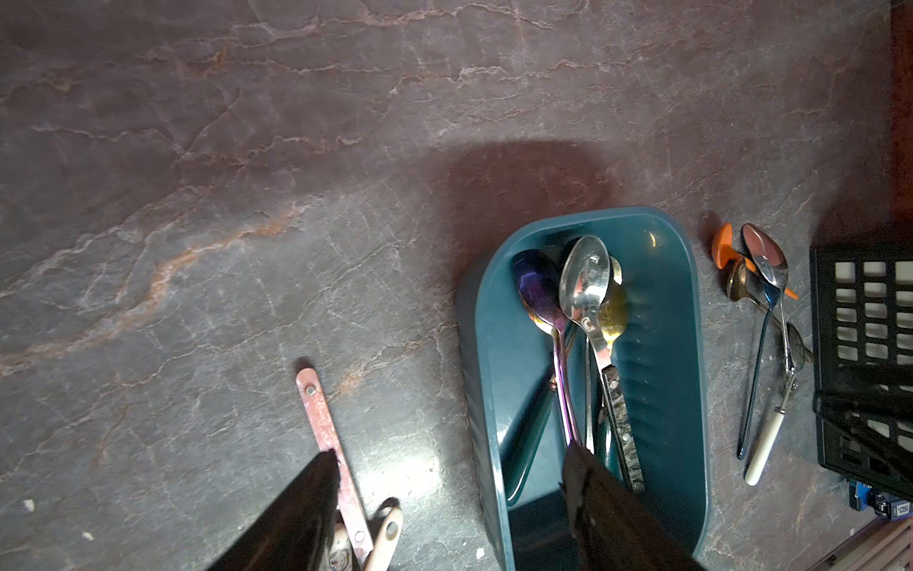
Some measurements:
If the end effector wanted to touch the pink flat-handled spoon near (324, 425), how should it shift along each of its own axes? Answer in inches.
Left 3.0 in, down 2.7 in, forward 2.9 in
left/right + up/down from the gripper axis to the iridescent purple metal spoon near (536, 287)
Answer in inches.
Right 2.4 in, down 0.8 in
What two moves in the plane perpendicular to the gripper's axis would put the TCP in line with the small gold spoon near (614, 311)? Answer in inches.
Right 4.9 in, down 1.7 in
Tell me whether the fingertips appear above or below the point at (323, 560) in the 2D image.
Above
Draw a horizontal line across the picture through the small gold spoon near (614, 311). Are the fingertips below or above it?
Below
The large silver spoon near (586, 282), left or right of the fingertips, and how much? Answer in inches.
Right 3.6 in
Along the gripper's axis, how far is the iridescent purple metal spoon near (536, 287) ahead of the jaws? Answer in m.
0.146 m
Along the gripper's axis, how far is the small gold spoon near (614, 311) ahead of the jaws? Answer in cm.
15.1 cm
